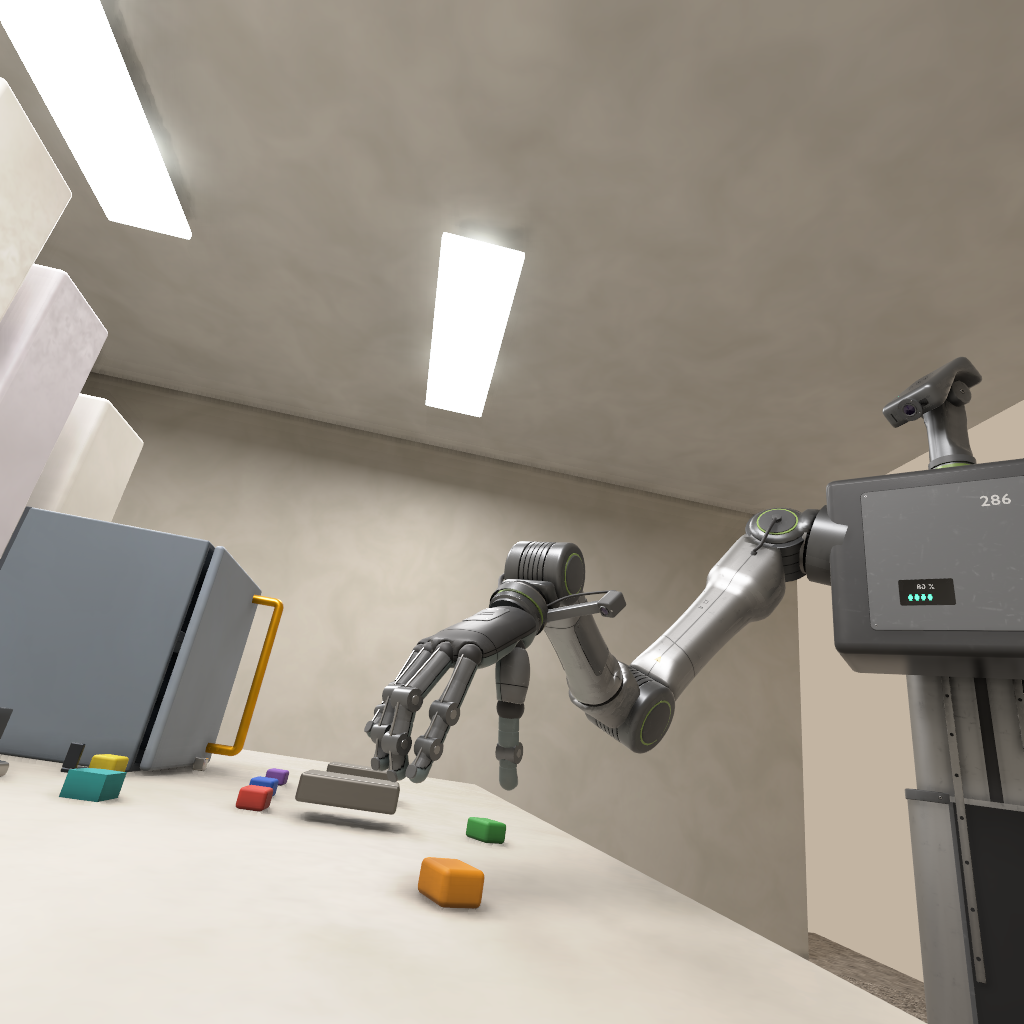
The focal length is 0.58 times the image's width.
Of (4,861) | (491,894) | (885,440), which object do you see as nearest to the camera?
(4,861)

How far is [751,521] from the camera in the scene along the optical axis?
1096 millimetres

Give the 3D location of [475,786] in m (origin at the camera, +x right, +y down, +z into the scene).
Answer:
(-0.132, 0.994, 2.208)

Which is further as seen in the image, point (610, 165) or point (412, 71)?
point (610, 165)

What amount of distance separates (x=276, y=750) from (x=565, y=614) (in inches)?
146.00

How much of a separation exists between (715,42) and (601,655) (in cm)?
202.5

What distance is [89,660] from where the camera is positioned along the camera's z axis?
1023 millimetres

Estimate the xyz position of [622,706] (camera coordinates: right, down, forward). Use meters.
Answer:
(0.151, 0.265, 0.832)

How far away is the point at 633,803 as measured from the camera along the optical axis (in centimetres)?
401.5

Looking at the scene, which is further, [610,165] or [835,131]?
[610,165]

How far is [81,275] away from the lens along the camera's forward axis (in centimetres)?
337.1

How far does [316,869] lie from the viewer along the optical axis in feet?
1.686

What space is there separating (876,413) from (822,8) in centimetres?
227.5

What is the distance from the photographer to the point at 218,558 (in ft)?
3.672

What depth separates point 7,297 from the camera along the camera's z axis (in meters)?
1.556

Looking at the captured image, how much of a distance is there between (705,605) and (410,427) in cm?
368.5

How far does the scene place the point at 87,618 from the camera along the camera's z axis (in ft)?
3.427

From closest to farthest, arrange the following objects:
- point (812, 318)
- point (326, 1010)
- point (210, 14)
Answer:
point (326, 1010) < point (210, 14) < point (812, 318)

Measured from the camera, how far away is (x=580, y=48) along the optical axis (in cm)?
194.5

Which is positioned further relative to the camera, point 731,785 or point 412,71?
point 731,785

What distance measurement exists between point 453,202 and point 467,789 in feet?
7.466

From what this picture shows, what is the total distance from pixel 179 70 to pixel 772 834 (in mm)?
5156

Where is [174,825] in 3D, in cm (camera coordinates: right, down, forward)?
(-33.6, 31.2, 60.7)
